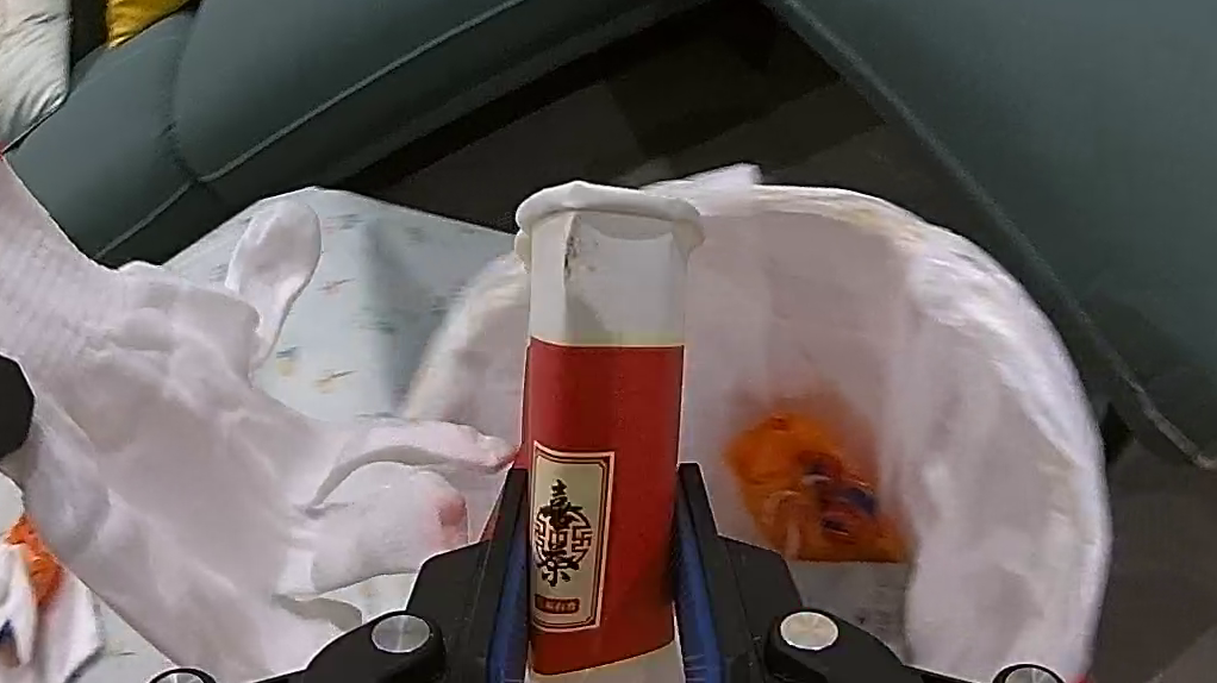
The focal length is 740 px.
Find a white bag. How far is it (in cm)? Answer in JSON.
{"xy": [822, 299], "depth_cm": 32.6}
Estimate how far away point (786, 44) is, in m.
1.05
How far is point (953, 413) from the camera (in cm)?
28.0
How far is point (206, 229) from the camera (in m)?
0.83
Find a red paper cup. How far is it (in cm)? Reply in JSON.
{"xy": [603, 256], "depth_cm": 9.7}
